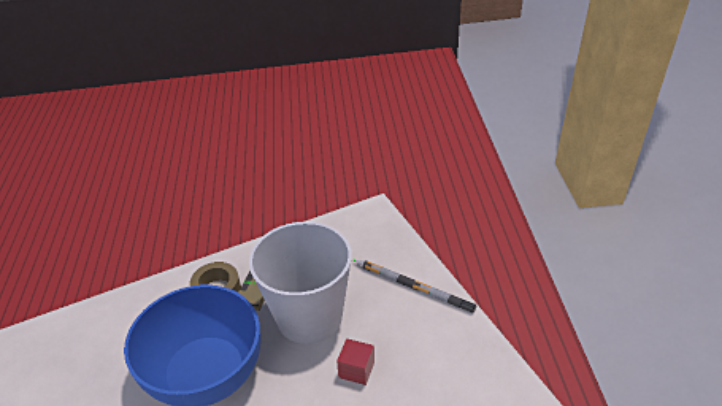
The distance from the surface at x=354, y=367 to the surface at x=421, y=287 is 0.122 metres.
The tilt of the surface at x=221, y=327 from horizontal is 51 deg.
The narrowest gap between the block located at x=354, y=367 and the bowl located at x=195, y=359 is 0.067 metres.
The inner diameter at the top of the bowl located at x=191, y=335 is 0.112 metres.
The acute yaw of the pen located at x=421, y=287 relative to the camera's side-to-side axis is 31 deg.
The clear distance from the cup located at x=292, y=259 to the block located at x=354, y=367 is 0.023 metres.
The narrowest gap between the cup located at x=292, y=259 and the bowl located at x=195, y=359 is 0.012 metres.
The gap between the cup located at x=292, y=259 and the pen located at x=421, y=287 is 0.047 metres.
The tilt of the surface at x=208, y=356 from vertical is 90 deg.
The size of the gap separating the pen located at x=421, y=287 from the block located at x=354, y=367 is 0.093 metres.
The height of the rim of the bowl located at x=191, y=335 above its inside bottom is 0.049 metres.
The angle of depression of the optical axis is 40 deg.
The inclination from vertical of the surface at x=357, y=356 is 89 deg.
